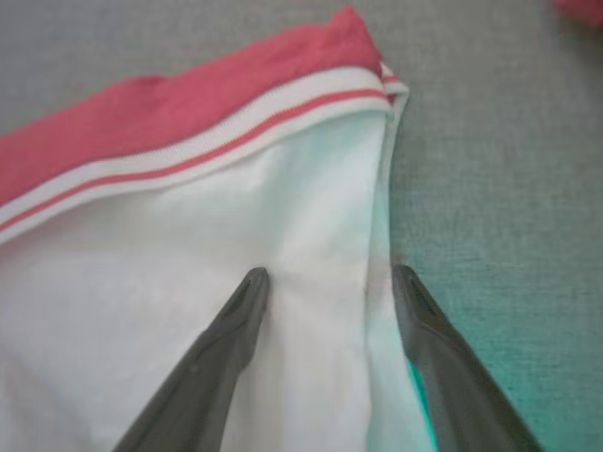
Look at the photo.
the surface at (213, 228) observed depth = 105 mm.
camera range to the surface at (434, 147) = 108 mm.
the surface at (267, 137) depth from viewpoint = 101 mm.
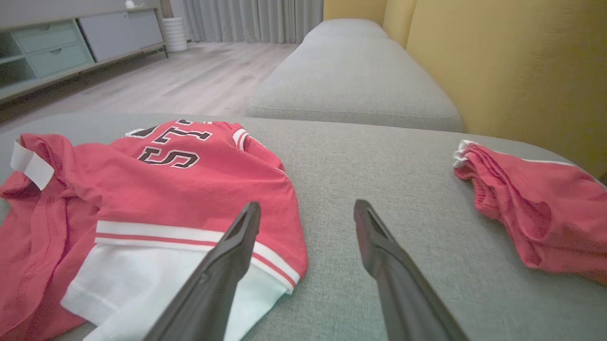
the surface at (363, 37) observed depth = 1232 mm.
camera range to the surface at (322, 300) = 168 mm.
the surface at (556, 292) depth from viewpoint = 171 mm.
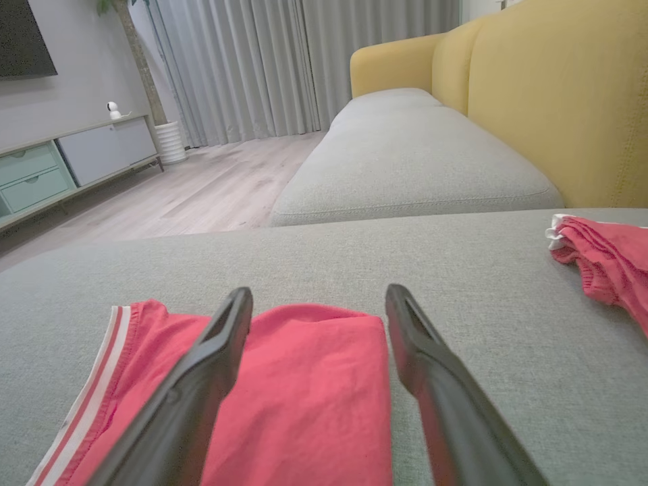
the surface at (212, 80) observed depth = 3685 mm.
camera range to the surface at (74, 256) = 510 mm.
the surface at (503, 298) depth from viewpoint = 268 mm.
